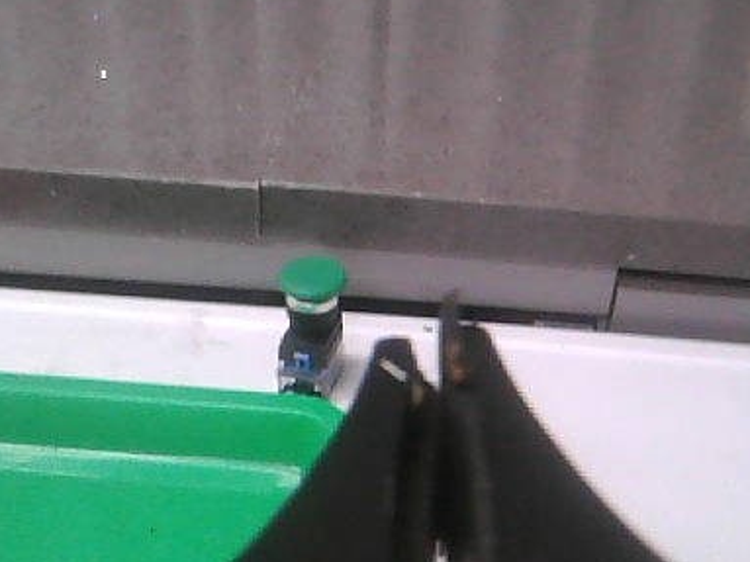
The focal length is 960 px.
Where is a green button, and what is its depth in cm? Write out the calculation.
Pixel: (312, 279)
Edge pixels: (279, 279), (345, 279)
Size in pixels = 345 - 279 = 66 px
Actual size ≈ 3.7 cm
Distance from the camera = focal length × actual size / size in pixels = 960 × 3.7 / 66 = 53.8 cm
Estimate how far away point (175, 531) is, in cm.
46.2
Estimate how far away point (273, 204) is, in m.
0.58
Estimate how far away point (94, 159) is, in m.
0.59
